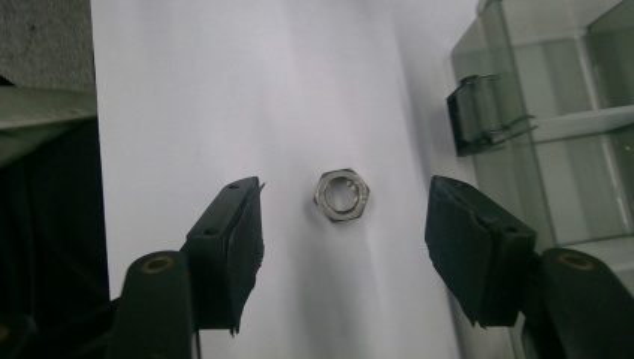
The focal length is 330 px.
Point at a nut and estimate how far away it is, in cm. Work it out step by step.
Location: (349, 213)
Endpoints: (322, 175), (361, 214)
Apparent size = √((361 - 322)² + (214 - 175)²) = 55 px
True size ≈ 2.3 cm
Distance from the camera = focal length × true size / apparent size = 330 × 2.3 / 55 = 13.8 cm
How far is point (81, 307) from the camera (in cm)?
22.6
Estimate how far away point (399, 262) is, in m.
0.142
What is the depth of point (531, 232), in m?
0.065
